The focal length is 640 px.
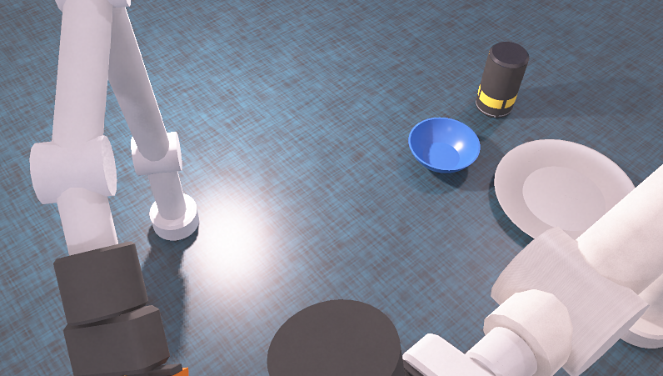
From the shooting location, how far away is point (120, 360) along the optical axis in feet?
1.69

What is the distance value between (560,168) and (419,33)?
406 millimetres

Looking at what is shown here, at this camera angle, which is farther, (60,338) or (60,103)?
(60,338)

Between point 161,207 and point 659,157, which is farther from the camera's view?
point 659,157

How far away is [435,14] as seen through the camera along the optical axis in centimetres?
131.4

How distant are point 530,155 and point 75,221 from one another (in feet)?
2.51

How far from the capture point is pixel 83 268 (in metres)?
0.51

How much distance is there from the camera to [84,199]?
52.7 centimetres

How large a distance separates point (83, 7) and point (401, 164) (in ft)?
2.05

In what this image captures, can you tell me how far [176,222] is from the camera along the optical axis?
3.052 ft

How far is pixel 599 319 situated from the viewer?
0.50 metres

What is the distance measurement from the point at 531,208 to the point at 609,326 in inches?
20.50

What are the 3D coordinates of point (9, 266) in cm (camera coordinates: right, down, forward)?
(-46.1, 11.2, 91.7)

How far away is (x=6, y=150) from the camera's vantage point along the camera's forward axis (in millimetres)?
1054

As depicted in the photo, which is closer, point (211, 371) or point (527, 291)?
point (527, 291)

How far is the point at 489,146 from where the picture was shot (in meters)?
1.09

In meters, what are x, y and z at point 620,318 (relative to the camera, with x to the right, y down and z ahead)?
(0.223, 0.101, 0.495)
